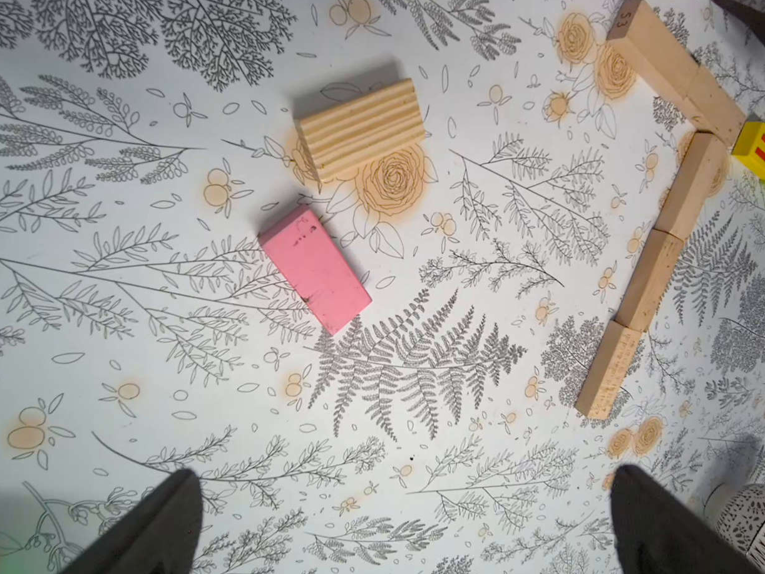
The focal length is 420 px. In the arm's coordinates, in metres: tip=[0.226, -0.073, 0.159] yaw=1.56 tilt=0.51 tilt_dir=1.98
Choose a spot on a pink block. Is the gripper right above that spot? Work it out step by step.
Pink block: at (300, 247)
Where the gripper would land: (275, 281)
Gap right in the image ≈ 0.011 m
Gap up in the image ≈ 0.020 m
Image right, in the arm's axes = (cos(yaw), sin(yaw)) = (cos(1.56), sin(1.56)) = (0.011, 1.000)
Image up, in the arm's axes = (-sin(yaw), cos(yaw)) = (-1.000, 0.011)
Move = gap right * image right + gap up * image up = 0.011 * (0.011, 1.000) + 0.020 * (-1.000, 0.011) = (-0.020, 0.011) m
New position = tip + move = (0.226, -0.073) + (-0.020, 0.011) = (0.206, -0.062) m
Distance to move = sqrt((-0.020)^2 + 0.011^2) = 0.023 m
Lined up (within 0.02 m)? 0.023 >= 0.02, so no
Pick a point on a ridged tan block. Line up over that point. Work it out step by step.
Ridged tan block: at (371, 125)
Where the gripper would land: (275, 281)
Gap right in the image ≈ 0.047 m
Gap up in the image ≈ 0.073 m
Image right, in the arm's axes = (cos(yaw), sin(yaw)) = (cos(1.56), sin(1.56)) = (0.011, 1.000)
Image up, in the arm's axes = (-sin(yaw), cos(yaw)) = (-1.000, 0.011)
Move = gap right * image right + gap up * image up = 0.047 * (0.011, 1.000) + 0.073 * (-1.000, 0.011) = (-0.072, 0.048) m
New position = tip + move = (0.226, -0.073) + (-0.072, 0.048) = (0.154, -0.025) m
Distance to move = sqrt((-0.072)^2 + 0.048^2) = 0.087 m
Lined up to begin with (within 0.02 m)? 0.087 >= 0.02, so no
